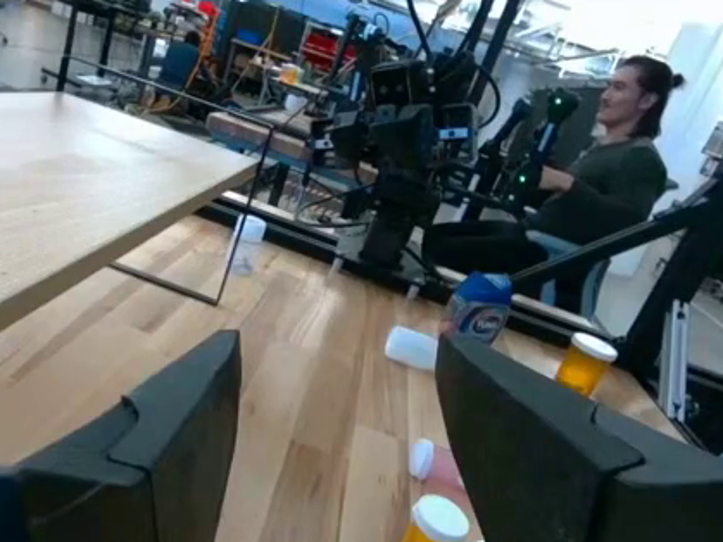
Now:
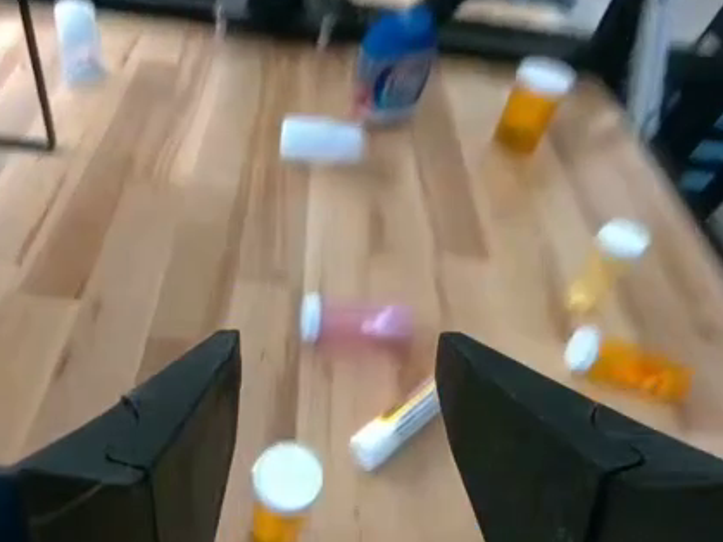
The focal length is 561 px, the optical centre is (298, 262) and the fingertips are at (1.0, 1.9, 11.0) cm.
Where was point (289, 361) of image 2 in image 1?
[401, 487]
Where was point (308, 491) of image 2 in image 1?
[462, 525]
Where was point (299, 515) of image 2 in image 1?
out of view
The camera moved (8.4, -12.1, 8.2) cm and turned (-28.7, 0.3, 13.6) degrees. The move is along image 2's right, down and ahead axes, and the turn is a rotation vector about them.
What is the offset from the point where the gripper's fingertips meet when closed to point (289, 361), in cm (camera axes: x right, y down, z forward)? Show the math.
Match in image 1: (401, 487)
Lens distortion: small
Without the rotation = (401, 487) rotated by (28.7, -0.3, -13.6) degrees = (407, 169)
Disparity in y = 169 − 361 = -192 px
Pixels from centre = 169 − 262 = -93 px
Depth = (focal length × move down − pixels from centre × move ahead) / disparity = (561 × (-12.1) − (-93) × 8.2) / (-192) = (-6788.1 − (-762.6)) / (-192) = -6025.5 / (-192) = 31.4 cm
Right of the camera = (x − centre x) × depth / focal length = (289 − 298) × 31.4 / 561 = -0.5 cm
Down from the camera = (y − centre y) × depth / focal length = (361 − 262) × 31.4 / 561 = 5.5 cm
Offset = (right, down, depth) − fingertips = (-0.5, 5.5, 31.4) − (1.0, 1.9, 11.0) = (-1.5, 3.6, 20.4) cm
Between the fingers? no
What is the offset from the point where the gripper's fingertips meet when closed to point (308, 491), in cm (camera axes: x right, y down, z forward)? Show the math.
Match in image 1: (462, 525)
Lens distortion: small
Without the rotation = (462, 525) rotated by (28.7, -0.3, -13.6) degrees = (467, 188)
Disparity in y = 188 − 491 = -303 px
Pixels from centre = 188 − 262 = -74 px
Depth = (focal length × move down − pixels from centre × move ahead) / disparity = (561 × (-12.1) − (-74) × 8.2) / (-303) = (-6788.1 − (-606.8)) / (-303) = -6181.3 / (-303) = 20.4 cm
Right of the camera = (x − centre x) × depth / focal length = (308 − 298) × 20.4 / 561 = 0.4 cm
Down from the camera = (y − centre y) × depth / focal length = (491 − 262) × 20.4 / 561 = 8.3 cm
Offset = (right, down, depth) − fingertips = (0.4, 8.3, 20.4) − (1.0, 1.9, 11.0) = (-0.6, 6.4, 9.4) cm
Between the fingers? no
